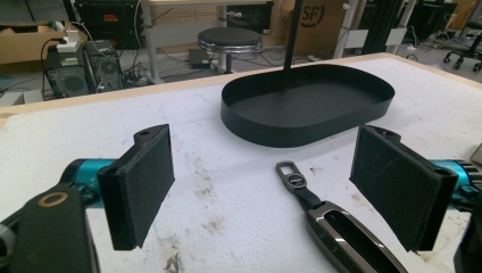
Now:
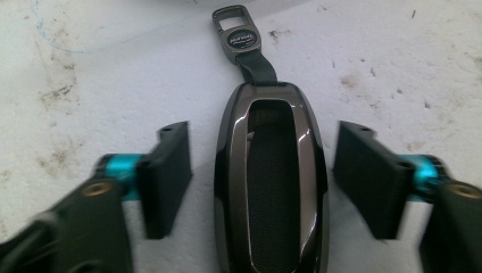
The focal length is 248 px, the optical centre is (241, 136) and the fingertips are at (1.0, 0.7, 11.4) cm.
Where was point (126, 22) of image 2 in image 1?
[232, 157]
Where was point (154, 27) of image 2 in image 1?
[246, 161]
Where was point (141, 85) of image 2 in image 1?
[247, 191]
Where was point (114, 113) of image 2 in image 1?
[236, 204]
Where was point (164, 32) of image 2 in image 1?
[253, 164]
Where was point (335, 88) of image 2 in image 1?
[350, 200]
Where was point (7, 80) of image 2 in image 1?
[175, 182]
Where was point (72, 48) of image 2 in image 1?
[206, 168]
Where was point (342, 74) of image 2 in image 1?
[352, 193]
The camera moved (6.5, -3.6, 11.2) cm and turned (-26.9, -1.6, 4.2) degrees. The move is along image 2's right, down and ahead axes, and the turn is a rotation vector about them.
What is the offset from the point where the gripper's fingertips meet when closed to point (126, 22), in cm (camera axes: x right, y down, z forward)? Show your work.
In image 1: (232, 157)
Lens distortion: small
Corrected for the turn = (232, 157) rotated by (26.9, 1.6, -4.2) degrees = (236, 36)
Parallax in x = 236 - 126 = 110 px
Pixels from centre = 236 - 241 = -5 px
Depth = (focal length * move right - pixels from centre * move ahead) / parallax = (248 * 6.5 - (-5) * 11.2) / 110 = (1612 - (-56)) / 110 = 1668 / 110 = 15.2 cm
Right of the camera = (x - centre x) * depth / focal length = (126 - 241) * 15.2 / 248 = -7.0 cm
Down from the camera = (y - centre y) * depth / focal length = (22 - 136) * 15.2 / 248 = -7.0 cm
Offset = (right, down, depth) - fingertips = (-7.0, -7.0, 15.2) - (1.0, 0.7, 11.4) = (-8.0, -7.7, 3.8) cm
Would the fingertips close on that exact spot? no
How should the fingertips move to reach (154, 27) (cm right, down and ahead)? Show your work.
In image 1: (246, 161)
Lens distortion: small
Corrected for the turn = (246, 161) rotated by (26.9, 1.6, -4.2) degrees = (251, 39)
Parallax in x = 251 - 154 = 97 px
Pixels from centre = 251 - 241 = 10 px
Depth = (focal length * move right - pixels from centre * move ahead) / parallax = (248 * 6.5 - 10 * 11.2) / 97 = (1612 - 112) / 97 = 1500 / 97 = 15.5 cm
Right of the camera = (x - centre x) * depth / focal length = (154 - 241) * 15.5 / 248 = -5.4 cm
Down from the camera = (y - centre y) * depth / focal length = (27 - 136) * 15.5 / 248 = -6.8 cm
Offset = (right, down, depth) - fingertips = (-5.4, -6.8, 15.5) - (1.0, 0.7, 11.4) = (-6.4, -7.5, 4.1) cm
Would the fingertips close on that exact spot? no
